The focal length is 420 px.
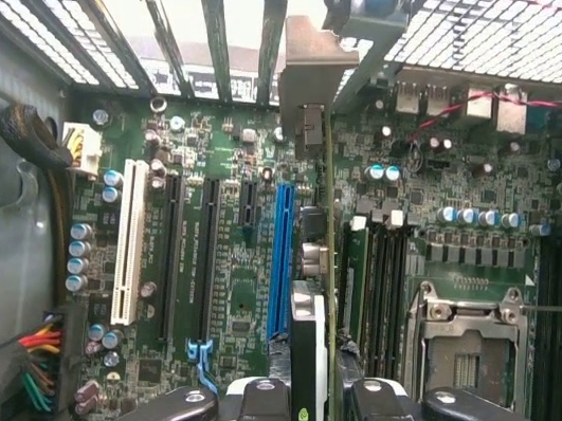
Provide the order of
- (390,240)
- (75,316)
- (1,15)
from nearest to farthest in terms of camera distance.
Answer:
(1,15) → (75,316) → (390,240)

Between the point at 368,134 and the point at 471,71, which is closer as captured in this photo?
the point at 471,71

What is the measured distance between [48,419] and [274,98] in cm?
19.2

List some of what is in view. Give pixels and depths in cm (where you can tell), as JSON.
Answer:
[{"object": "motherboard", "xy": [229, 285], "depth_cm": 23.3}, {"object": "gpu", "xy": [308, 347]}]

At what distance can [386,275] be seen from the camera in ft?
0.780

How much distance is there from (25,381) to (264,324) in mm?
116

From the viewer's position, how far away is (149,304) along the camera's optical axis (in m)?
0.228

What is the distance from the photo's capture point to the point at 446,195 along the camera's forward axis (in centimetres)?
24.7

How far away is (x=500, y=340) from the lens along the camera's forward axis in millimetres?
242

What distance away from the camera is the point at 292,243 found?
0.236m

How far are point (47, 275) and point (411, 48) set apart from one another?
216 mm

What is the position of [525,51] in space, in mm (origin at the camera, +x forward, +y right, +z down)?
(188, 111, -72)

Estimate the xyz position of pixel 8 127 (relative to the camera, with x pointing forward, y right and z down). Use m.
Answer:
(0.167, -0.108, -0.033)

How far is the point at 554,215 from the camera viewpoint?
0.823 ft

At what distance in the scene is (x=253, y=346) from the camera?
0.232 metres

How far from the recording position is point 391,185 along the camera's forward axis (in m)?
0.244

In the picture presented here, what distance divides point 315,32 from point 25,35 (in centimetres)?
11.7

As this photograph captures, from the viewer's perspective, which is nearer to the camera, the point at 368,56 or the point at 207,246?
the point at 368,56
